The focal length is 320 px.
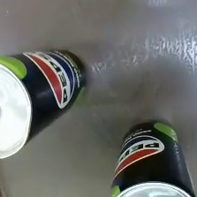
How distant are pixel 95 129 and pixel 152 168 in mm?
112

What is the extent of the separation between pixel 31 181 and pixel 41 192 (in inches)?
0.58

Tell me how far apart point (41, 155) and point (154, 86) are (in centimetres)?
12.1

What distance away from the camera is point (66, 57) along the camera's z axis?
0.234 meters

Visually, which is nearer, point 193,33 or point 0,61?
point 0,61

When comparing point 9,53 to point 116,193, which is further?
point 9,53

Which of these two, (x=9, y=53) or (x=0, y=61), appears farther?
(x=9, y=53)

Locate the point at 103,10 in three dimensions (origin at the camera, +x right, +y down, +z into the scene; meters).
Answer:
(0.003, -0.072, 0.255)

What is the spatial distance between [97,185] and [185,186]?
0.141 meters

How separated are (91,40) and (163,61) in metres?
0.061

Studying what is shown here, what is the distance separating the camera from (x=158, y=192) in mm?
153

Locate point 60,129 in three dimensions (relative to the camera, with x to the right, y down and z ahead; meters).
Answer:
(-0.034, 0.027, 0.282)

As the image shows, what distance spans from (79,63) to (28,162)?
10.6 cm

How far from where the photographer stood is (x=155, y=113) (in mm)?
265

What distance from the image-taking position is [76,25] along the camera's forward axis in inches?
10.27

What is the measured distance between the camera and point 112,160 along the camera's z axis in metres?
0.280

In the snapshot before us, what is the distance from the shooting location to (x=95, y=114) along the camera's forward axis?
27.3 cm

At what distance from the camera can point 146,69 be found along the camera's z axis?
25.8 cm

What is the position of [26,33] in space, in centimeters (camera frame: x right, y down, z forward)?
(-6.2, -5.7, 26.9)

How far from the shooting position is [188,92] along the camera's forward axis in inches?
10.08

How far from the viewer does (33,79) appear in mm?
164
